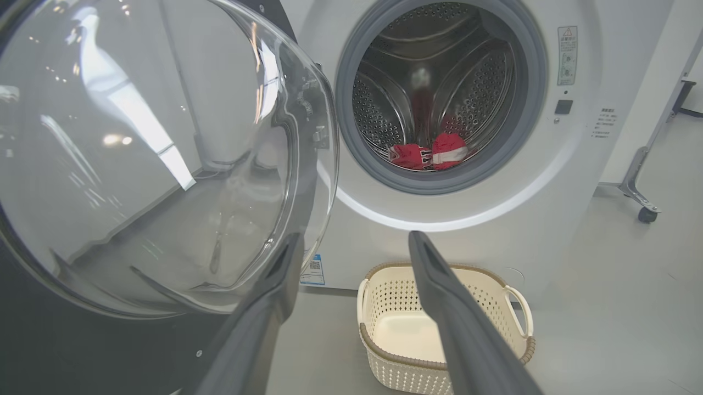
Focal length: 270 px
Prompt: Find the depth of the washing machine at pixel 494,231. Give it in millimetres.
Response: ~491mm.

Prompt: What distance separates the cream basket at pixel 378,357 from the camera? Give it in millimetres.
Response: ~370mm.

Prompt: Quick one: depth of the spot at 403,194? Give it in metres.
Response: ~0.502m.

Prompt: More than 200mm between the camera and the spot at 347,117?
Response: Yes.

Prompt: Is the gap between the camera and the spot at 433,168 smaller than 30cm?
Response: No.

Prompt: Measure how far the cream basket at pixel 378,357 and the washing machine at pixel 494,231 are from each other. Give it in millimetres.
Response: ~301mm.

